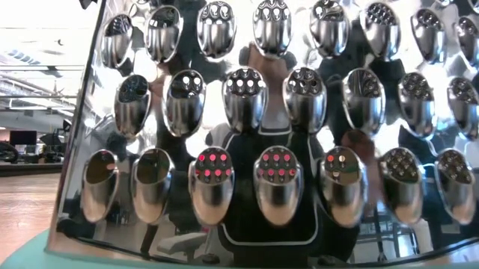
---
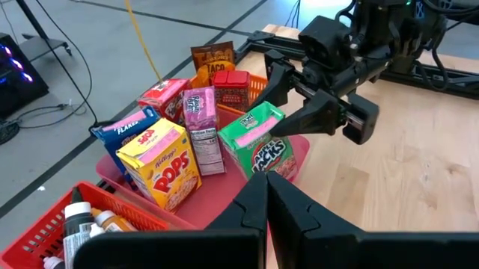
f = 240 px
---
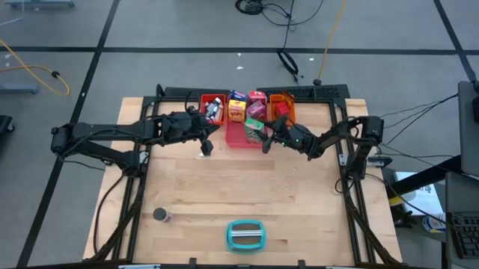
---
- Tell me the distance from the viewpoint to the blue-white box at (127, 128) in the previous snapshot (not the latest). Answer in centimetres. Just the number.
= 28.9
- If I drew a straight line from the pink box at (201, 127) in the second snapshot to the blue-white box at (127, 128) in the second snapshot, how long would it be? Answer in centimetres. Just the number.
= 8.7
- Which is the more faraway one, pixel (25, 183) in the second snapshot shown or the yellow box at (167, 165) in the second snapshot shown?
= pixel (25, 183) in the second snapshot shown
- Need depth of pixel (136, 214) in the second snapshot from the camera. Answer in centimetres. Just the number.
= 29.7
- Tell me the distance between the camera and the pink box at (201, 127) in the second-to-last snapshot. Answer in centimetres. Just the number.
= 30.1
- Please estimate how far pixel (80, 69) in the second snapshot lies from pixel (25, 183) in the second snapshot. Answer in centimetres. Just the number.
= 124.2
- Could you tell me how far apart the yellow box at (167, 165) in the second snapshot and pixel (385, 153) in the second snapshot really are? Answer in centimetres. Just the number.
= 35.3
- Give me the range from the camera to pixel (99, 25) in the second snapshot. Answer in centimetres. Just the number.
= 288.0
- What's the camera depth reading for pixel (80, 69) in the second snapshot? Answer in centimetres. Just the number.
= 221.0
